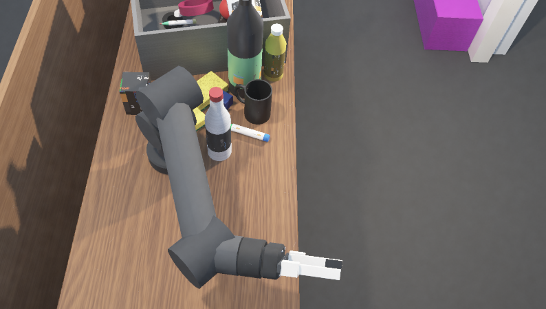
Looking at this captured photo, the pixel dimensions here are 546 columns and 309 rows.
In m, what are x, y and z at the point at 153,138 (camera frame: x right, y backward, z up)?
(-0.266, -1.141, 0.035)

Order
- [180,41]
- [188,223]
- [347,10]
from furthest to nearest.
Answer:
[347,10], [180,41], [188,223]

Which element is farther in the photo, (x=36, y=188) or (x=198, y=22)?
(x=198, y=22)

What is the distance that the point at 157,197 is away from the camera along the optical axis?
121.7 cm

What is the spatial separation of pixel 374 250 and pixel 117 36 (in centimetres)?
136.2

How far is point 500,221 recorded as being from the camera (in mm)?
2120

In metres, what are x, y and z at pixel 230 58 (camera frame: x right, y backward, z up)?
(-0.109, -1.294, 0.242)

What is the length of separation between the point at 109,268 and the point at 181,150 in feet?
1.10

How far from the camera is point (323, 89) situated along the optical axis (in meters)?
2.46

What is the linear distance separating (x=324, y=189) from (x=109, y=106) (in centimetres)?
107.1

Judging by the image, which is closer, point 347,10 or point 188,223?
point 188,223

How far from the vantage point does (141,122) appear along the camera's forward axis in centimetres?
113.7

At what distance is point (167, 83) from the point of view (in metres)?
1.02

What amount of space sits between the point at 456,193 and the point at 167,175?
55.24 inches

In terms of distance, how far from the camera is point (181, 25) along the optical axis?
152.2 cm

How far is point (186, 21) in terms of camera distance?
4.924ft

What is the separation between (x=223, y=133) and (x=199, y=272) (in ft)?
1.25

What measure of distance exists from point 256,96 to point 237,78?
0.07m

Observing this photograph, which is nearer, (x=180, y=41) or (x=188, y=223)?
(x=188, y=223)

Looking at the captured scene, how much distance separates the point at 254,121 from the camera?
1.34 m

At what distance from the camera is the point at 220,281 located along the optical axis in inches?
43.86

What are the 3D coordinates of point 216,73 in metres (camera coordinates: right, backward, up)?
(-0.160, -1.440, 0.229)

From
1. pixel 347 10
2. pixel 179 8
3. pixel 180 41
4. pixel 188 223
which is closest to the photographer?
pixel 188 223
